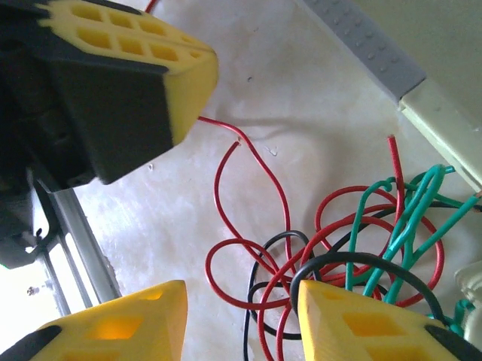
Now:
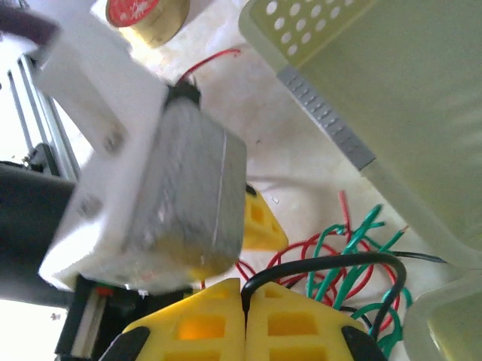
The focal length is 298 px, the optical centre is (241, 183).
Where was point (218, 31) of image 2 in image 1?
out of view
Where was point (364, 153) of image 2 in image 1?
[406, 71]
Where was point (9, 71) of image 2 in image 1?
out of view
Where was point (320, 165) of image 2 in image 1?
[330, 104]
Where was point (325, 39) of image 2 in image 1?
out of view
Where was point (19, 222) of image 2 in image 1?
out of view
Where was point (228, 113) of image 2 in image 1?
[211, 44]
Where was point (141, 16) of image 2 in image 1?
out of view
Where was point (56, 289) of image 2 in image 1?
out of view
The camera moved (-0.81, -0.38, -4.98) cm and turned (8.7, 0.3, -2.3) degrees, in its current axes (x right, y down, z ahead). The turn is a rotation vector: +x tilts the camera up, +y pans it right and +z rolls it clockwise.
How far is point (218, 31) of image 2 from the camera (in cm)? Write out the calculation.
Match in image 1: out of view, so can't triangulate
Depth by eye ≈ 32.4 cm
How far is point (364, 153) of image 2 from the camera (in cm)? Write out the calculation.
Match in image 1: (406, 71)
Lens distortion: small
Corrected for the turn = (406, 71) rotated by (-8.7, -0.3, 2.3) degrees = (400, 127)
Disparity in x = 400 − 364 = 36 px
Pixels from centre = 400 − 241 = 159 px
Depth = (focal length × move right − pixels from centre × move ahead) ÷ disparity = (298 × (-0.81) − 159 × (-4.98)) ÷ 36 = (-241.38 − (-791.82)) ÷ 36 = 550.44 ÷ 36 = 15.3 cm
